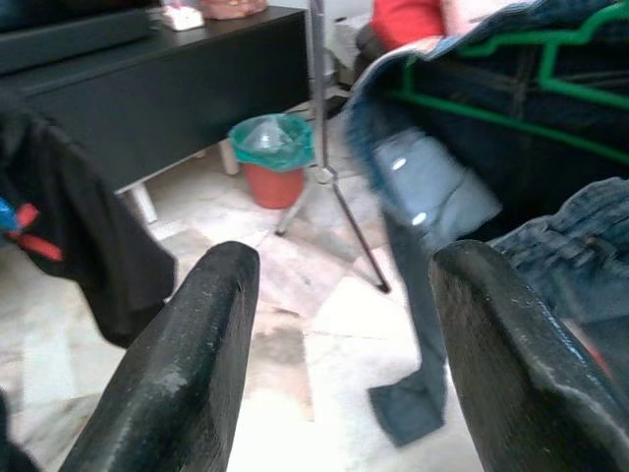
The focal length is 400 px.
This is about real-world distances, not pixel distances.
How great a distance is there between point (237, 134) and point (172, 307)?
125.4 centimetres

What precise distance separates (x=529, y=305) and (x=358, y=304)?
0.967m

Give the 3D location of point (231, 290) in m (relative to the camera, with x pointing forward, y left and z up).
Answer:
(0.073, 0.015, -0.010)

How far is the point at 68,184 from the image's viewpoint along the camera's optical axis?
0.424 meters

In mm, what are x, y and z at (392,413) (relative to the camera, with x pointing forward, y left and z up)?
(798, -160, -362)

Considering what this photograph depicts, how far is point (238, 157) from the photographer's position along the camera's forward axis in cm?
119.2

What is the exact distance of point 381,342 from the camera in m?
0.932

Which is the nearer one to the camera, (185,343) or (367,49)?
(185,343)

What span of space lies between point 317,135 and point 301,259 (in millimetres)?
388

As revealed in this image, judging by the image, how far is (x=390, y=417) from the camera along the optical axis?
0.795 m

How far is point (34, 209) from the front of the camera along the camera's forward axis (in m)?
0.434

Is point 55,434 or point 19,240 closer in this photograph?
point 19,240

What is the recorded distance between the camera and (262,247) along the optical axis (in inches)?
46.71

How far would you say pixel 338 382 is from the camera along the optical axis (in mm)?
866

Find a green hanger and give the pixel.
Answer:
[510,69]

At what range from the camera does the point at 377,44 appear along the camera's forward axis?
1.067 m

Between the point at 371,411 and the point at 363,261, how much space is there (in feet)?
1.396

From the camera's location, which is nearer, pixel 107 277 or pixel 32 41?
pixel 107 277
